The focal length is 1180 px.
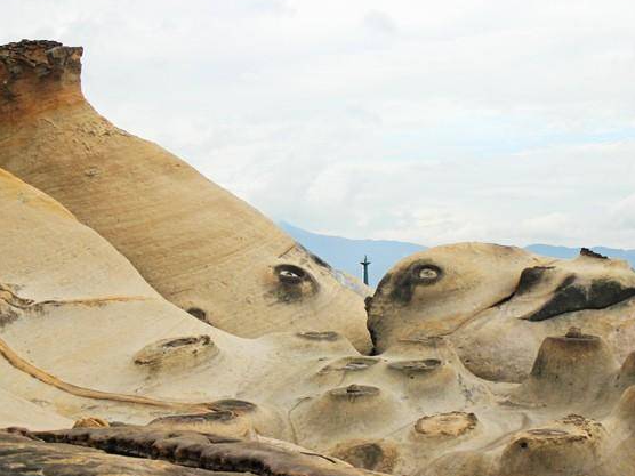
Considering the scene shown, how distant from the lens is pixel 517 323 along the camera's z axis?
852 cm

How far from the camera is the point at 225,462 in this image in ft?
13.5

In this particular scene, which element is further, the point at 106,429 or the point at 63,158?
the point at 63,158

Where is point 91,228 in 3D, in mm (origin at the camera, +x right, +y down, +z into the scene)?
(-1934, -78, 10233)

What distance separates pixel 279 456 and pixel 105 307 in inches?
187

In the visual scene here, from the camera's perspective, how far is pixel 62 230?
30.7 ft

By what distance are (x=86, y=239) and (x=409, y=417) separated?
3414mm

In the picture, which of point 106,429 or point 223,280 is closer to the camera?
point 106,429

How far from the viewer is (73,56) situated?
11.8m

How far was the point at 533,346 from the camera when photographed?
832 cm

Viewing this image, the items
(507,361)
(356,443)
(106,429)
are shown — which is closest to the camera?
(106,429)

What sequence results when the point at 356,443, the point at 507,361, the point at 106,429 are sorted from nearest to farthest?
the point at 106,429 < the point at 356,443 < the point at 507,361

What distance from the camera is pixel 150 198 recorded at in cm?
1102

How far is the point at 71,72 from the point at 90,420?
723cm

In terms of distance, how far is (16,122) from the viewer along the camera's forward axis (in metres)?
11.5

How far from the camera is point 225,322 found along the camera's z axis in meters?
9.97

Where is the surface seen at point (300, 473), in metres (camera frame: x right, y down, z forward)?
(-0.06, 0.78, 3.95)

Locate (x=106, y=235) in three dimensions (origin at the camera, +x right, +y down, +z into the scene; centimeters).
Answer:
(-186, -2, 1056)

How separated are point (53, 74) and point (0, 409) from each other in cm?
648

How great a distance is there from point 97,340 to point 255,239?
3.04m

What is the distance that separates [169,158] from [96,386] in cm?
431

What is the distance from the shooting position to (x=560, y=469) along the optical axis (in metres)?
6.03

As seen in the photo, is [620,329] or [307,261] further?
[307,261]
